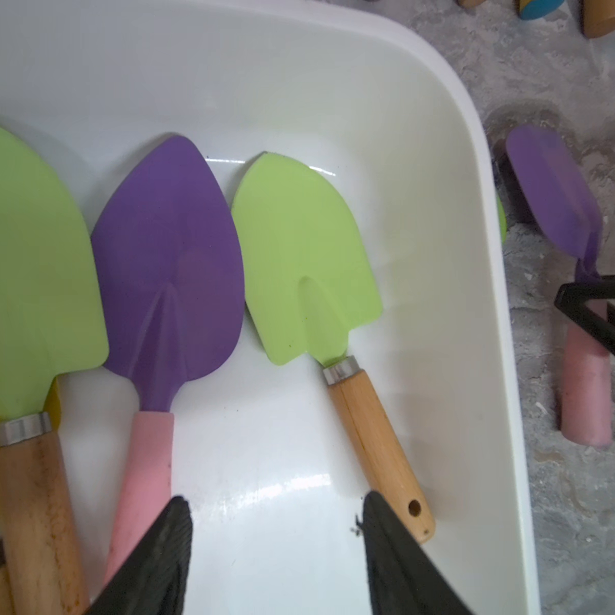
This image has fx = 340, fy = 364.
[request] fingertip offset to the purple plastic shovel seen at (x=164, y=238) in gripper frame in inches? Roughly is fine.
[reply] The displacement from the fingertips to the purple plastic shovel seen at (x=164, y=238) in the end-effector frame is 2 inches to the left, 2 inches up and 3 inches forward.
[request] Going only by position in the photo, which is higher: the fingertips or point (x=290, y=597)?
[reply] In the photo, the fingertips appear higher than point (x=290, y=597).
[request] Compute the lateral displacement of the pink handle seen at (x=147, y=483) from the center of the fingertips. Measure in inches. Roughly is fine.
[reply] Relative to the jaws, the side-to-side position of the pink handle seen at (x=147, y=483) is 2 inches to the left.
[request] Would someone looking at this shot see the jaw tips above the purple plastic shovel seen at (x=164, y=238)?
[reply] No.
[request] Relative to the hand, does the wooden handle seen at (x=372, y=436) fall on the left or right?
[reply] The lateral correction needed for the wooden handle seen at (x=372, y=436) is to the right.
